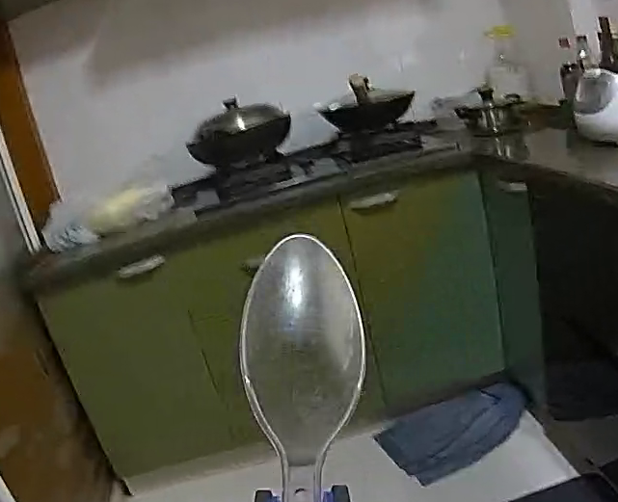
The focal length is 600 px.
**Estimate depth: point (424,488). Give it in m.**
1.512 meters

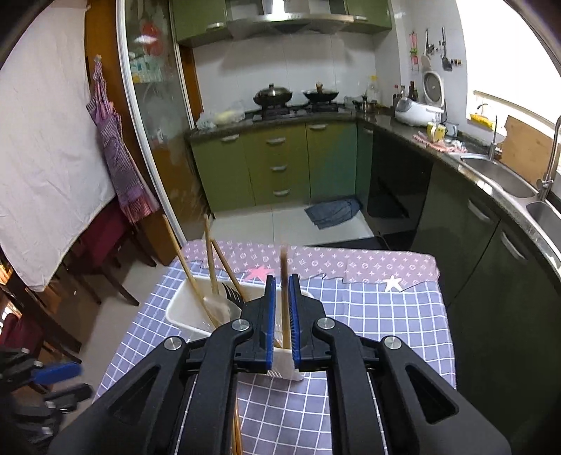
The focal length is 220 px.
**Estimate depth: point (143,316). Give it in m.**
0.361 meters

